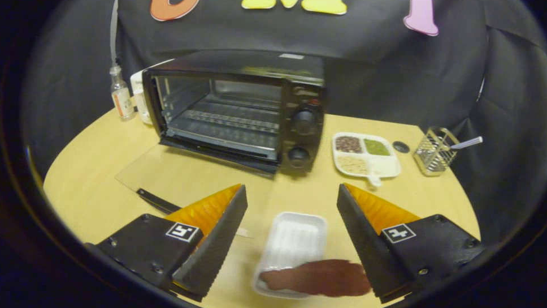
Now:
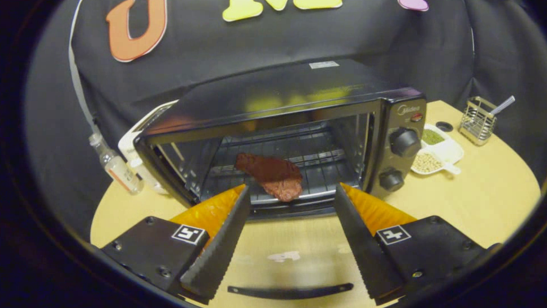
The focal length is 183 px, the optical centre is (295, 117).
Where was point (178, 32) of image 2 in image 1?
[206, 8]
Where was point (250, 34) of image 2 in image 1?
[259, 23]
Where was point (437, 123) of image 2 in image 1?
[395, 142]
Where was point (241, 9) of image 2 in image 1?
[257, 0]
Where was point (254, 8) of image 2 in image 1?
[268, 1]
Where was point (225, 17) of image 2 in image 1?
[243, 4]
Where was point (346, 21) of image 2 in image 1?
[343, 28]
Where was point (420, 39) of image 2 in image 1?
[417, 60]
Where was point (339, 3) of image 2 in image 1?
[343, 11]
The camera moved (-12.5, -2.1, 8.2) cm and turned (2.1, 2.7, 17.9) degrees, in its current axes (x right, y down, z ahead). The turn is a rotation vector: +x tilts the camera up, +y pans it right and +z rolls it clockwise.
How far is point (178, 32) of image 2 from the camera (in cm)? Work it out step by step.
In image 1: (206, 8)
Lens distortion: too large to triangulate
Depth by eye: about 40.2 cm
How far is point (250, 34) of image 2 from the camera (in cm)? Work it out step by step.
In image 1: (259, 23)
Lens distortion: too large to triangulate
Depth by eye: about 45.1 cm
